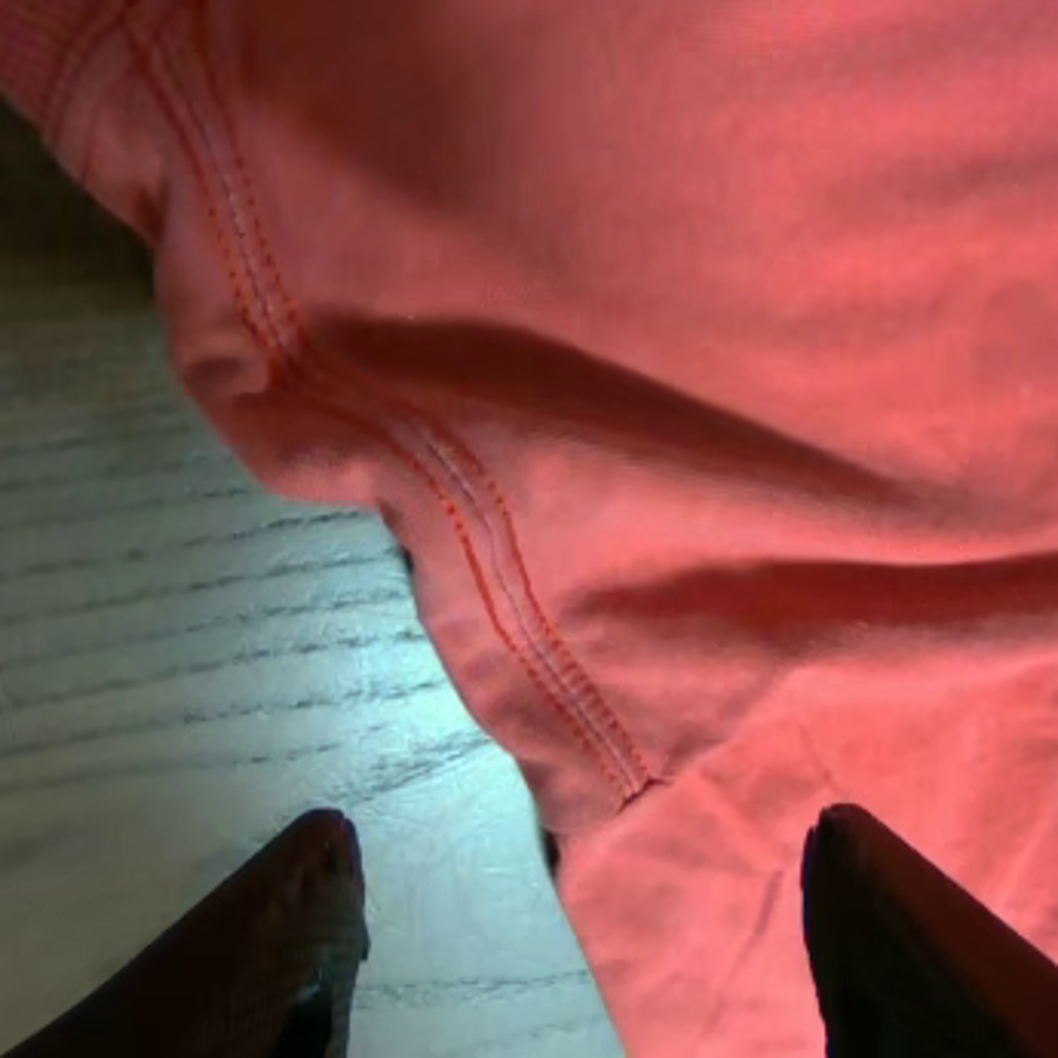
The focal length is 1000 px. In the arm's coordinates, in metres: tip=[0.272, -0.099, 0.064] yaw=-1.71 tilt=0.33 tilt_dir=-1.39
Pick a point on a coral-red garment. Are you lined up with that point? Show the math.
Coral-red garment: pixel (900, 326)
Going straight down, the gripper lands at: (451, 594)
Error right in the image: about 0.083 m
Error up in the image: about 0.035 m
Image right, in the arm's axes = (cos(yaw), sin(yaw)) = (cos(-1.71), sin(-1.71)) = (-0.139, -0.990)
Image up, in the arm's axes = (-sin(yaw), cos(yaw)) = (0.990, -0.139)
Move = error right * image right + error up * image up = 0.083 * (-0.139, -0.990) + 0.035 * (0.990, -0.139) = (0.023, -0.087) m
New position = tip + move = (0.272, -0.099) + (0.023, -0.087) = (0.295, -0.186) m
Length of the move = sqrt(0.023^2 + (-0.087)^2) = 0.090 m
Lined up (within 0.02 m)? 0.090 >= 0.02, so no
